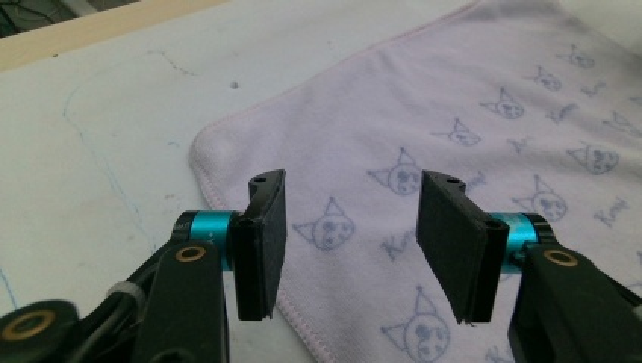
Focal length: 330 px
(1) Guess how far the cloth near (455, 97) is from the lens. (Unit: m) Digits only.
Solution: 0.227
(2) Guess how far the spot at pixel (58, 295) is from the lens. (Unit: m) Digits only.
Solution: 0.136
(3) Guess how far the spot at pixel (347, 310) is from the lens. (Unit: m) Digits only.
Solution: 0.142
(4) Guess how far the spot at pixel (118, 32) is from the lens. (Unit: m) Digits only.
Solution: 0.241
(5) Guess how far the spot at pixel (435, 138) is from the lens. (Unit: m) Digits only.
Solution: 0.204
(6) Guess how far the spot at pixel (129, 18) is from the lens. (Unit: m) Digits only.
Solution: 0.259
